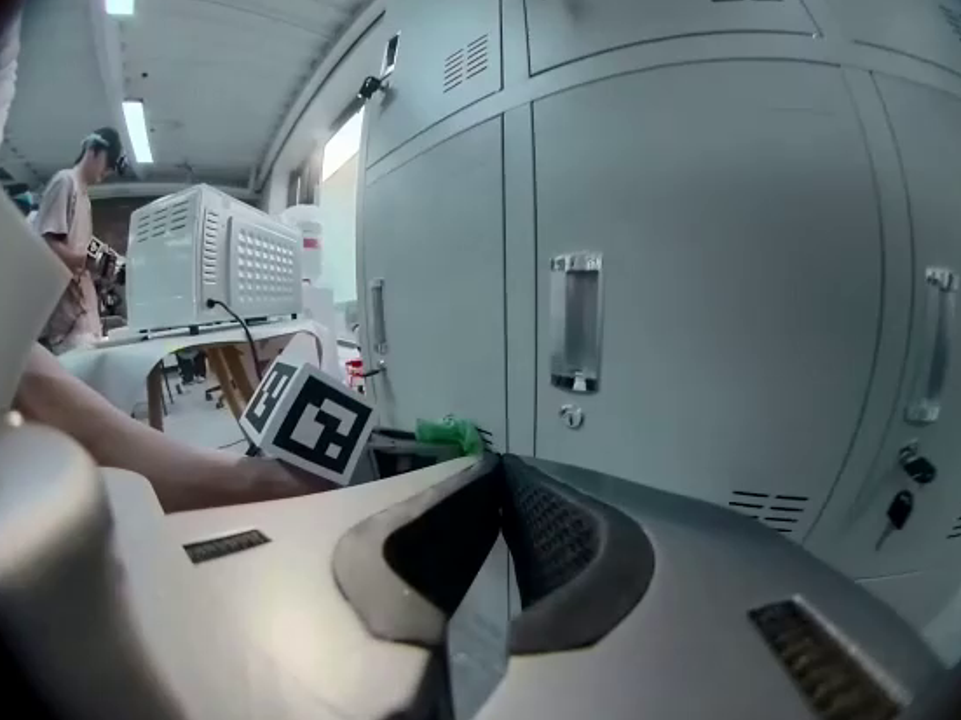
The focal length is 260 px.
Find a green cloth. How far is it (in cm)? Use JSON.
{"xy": [454, 429], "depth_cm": 27.1}
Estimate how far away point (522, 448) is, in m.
0.245
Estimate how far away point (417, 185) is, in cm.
29.0
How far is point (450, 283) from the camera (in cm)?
27.6
